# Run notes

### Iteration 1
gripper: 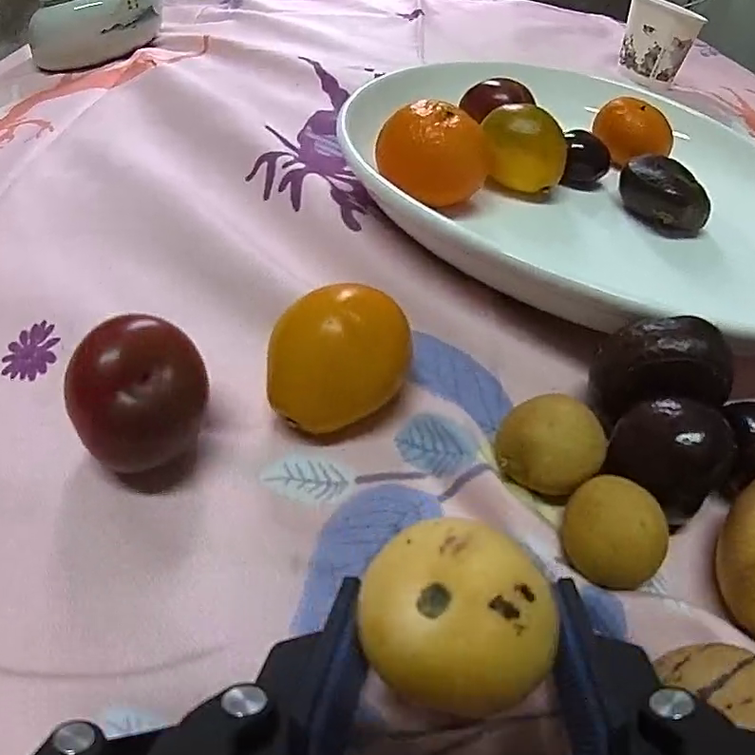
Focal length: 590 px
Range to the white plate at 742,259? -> Approx. 247 mm.
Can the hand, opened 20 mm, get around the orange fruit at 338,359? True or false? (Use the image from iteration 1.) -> False.

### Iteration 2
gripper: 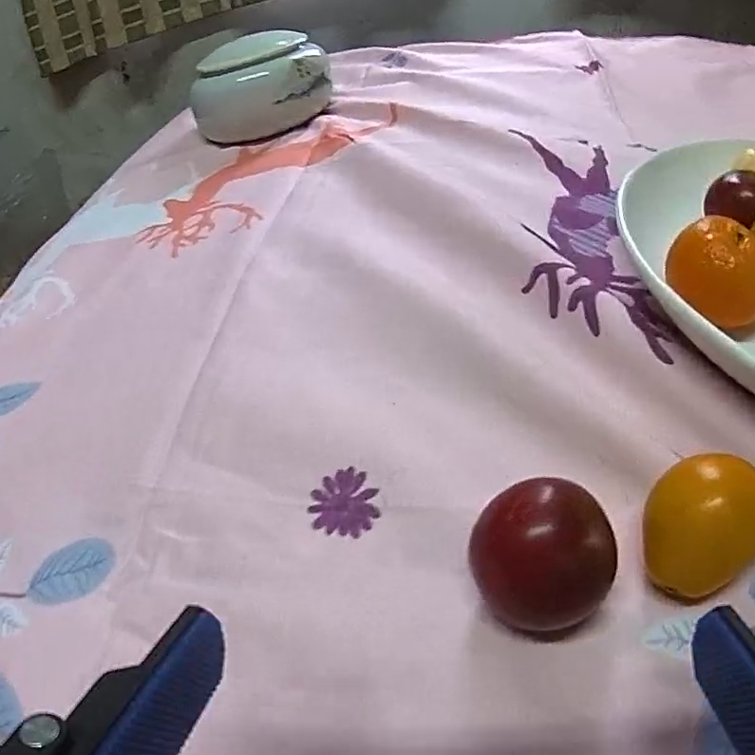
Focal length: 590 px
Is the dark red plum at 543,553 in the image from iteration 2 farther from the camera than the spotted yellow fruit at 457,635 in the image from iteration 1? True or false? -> True.
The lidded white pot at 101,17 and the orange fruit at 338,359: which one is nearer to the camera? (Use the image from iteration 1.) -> The orange fruit.
